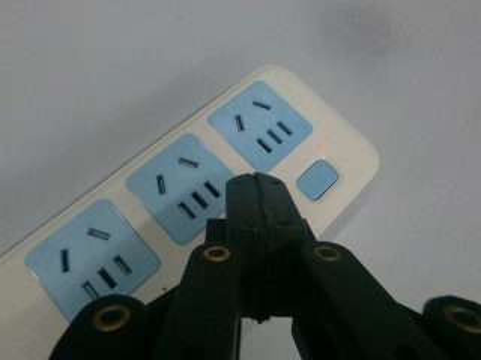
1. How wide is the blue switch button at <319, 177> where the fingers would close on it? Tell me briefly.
Approximately 0.4 in.
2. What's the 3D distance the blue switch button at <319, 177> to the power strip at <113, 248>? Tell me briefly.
Around 3.3 in, point to point.
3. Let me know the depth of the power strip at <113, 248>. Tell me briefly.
Roughly 4.5 in from the viewpoint.
